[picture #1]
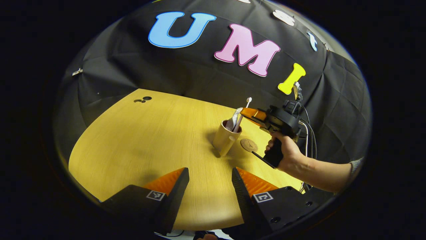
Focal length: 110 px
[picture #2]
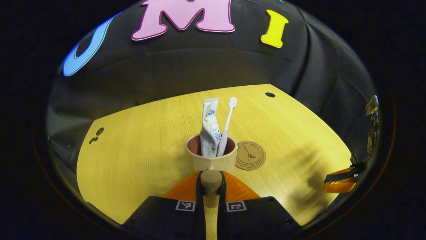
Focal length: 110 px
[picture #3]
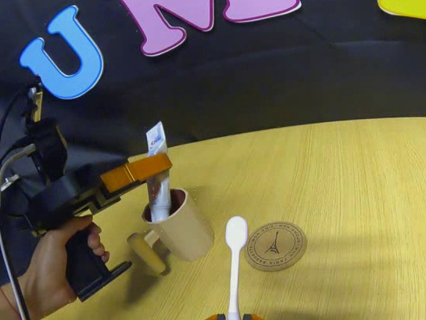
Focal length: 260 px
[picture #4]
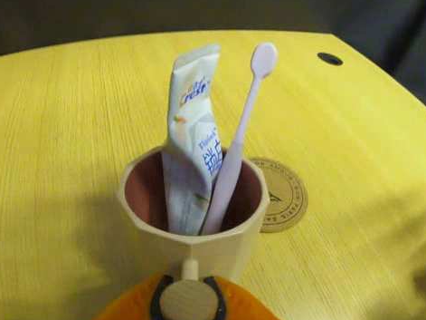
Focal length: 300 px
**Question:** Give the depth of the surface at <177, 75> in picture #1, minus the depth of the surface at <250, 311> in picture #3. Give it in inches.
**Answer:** 12.2 in

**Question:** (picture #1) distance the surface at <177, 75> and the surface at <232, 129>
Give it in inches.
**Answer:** 18.6 in

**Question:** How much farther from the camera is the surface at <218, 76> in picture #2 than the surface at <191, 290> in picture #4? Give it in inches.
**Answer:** 14.1 in

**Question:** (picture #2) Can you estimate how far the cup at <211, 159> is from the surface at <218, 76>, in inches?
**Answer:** 17.2 in

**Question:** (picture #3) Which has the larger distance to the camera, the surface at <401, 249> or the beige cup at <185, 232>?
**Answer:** the beige cup at <185, 232>

